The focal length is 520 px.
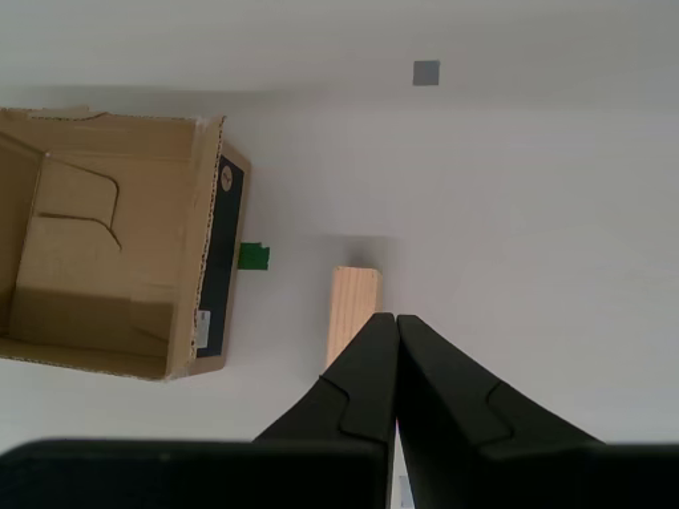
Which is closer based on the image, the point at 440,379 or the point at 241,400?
the point at 440,379

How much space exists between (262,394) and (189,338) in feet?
0.427

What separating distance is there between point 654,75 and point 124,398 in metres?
0.561

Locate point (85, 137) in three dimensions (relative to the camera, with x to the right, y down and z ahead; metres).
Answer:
(-0.236, -0.109, 0.482)

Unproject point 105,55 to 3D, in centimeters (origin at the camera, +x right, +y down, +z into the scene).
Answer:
(-24.2, -20.6, 53.4)

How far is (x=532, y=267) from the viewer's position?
442 millimetres

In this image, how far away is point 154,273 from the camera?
50.1 cm

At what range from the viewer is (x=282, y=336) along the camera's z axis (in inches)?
18.73

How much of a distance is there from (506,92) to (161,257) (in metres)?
0.356

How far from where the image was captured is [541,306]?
0.438 m

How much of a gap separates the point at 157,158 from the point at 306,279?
193 mm

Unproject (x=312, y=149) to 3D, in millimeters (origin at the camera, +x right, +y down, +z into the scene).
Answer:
(-25, -98, 485)

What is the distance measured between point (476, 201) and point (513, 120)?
0.262 ft

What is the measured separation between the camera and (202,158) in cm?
36.8

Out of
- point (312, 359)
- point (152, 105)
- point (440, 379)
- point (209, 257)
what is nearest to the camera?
point (440, 379)

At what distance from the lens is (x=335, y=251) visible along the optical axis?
47.4cm

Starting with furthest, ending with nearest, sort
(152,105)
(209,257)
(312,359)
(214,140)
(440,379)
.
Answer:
(152,105) → (312,359) → (209,257) → (214,140) → (440,379)

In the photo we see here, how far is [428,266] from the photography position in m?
0.458

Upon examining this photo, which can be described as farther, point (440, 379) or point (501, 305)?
point (501, 305)

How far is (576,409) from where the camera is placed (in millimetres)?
425

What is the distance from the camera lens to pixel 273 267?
48.4 centimetres

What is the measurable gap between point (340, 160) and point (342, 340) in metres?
0.170
